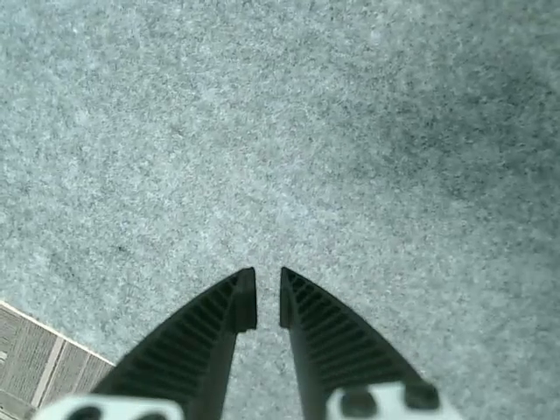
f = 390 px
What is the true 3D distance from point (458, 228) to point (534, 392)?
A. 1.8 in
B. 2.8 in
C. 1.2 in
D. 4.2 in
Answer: D
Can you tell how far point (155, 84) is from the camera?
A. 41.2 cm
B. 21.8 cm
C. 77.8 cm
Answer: B
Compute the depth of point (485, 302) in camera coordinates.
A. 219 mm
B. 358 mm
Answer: A
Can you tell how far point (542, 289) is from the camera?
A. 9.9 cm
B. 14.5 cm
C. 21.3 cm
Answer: C
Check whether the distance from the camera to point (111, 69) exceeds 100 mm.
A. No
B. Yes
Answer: B
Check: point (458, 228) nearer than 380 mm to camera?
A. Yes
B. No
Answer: A
